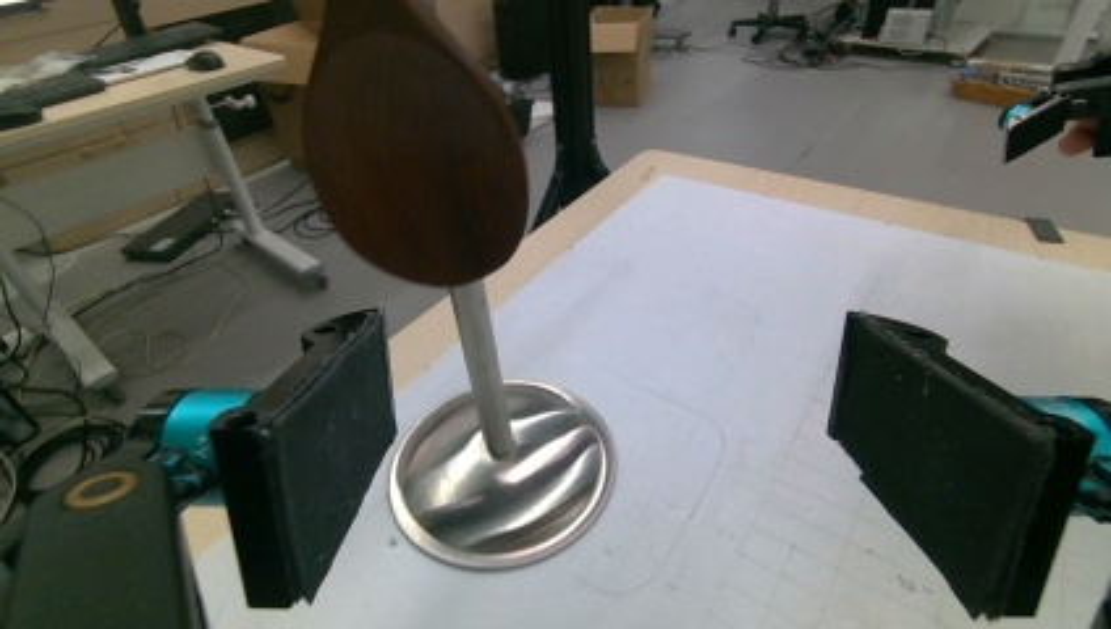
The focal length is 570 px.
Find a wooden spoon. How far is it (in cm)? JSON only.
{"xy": [415, 155], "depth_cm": 18.3}
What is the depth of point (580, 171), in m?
1.508
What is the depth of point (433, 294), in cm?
161.4
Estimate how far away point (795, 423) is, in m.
0.386
